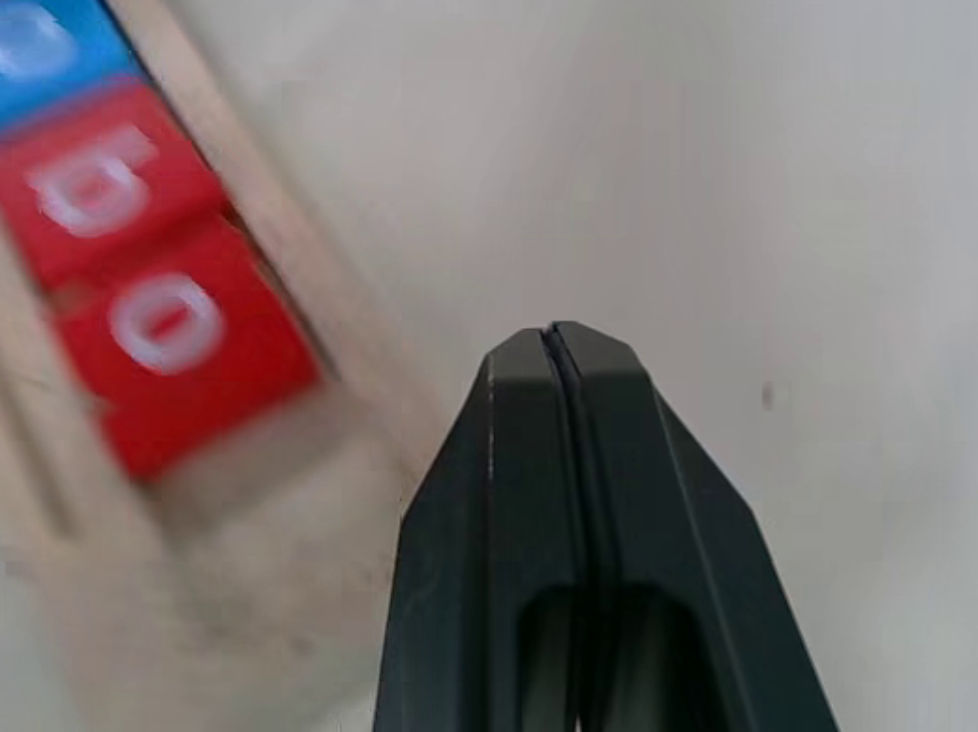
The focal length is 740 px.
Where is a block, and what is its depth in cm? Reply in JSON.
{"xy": [186, 348], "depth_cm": 11.9}
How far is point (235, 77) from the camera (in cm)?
15.7
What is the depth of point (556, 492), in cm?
6.3
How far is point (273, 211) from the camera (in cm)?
13.6
